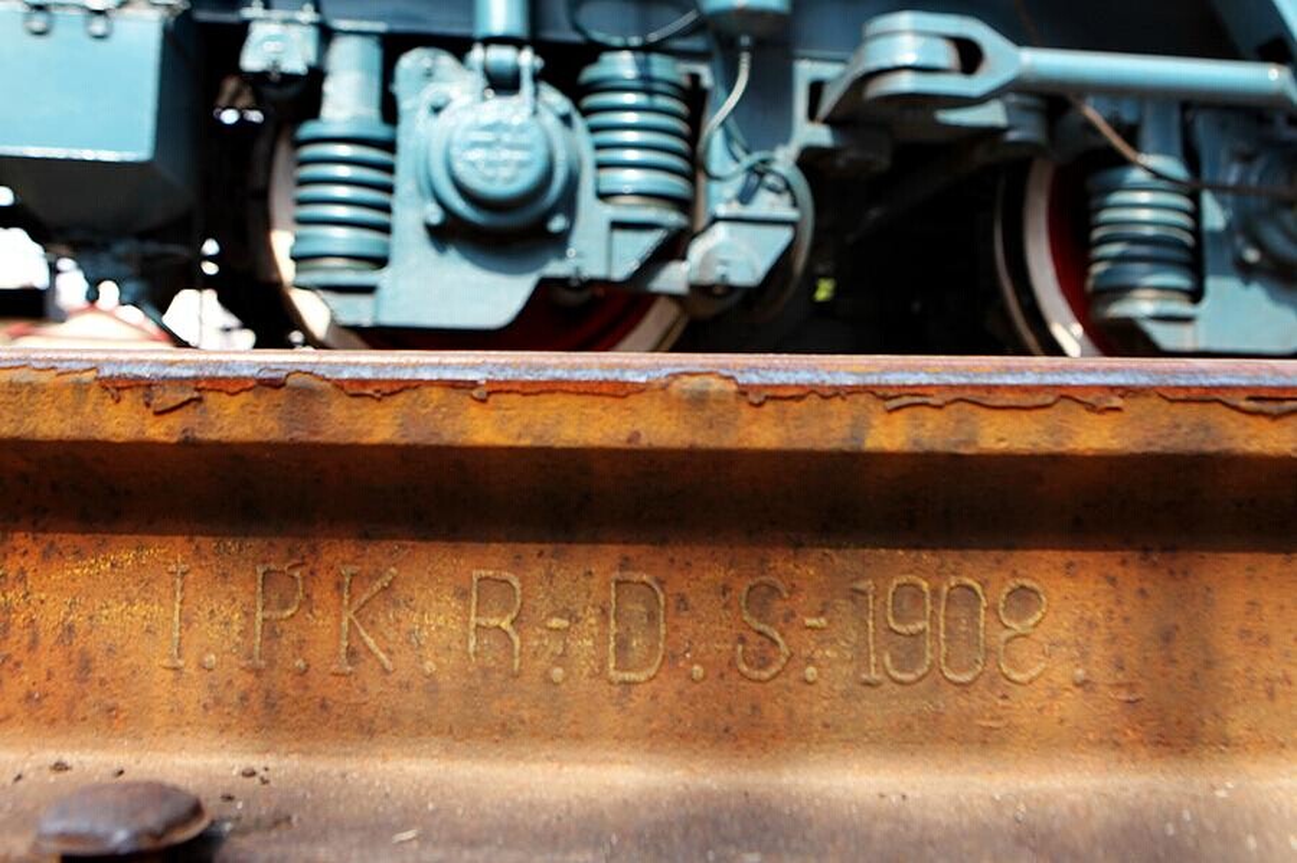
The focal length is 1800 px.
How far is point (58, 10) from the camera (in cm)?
364.4
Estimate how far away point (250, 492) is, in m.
2.42
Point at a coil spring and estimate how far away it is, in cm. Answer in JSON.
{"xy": [343, 198], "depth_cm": 383.8}
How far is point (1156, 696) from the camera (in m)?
2.44
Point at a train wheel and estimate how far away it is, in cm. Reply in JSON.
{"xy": [523, 333], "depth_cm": 423.5}
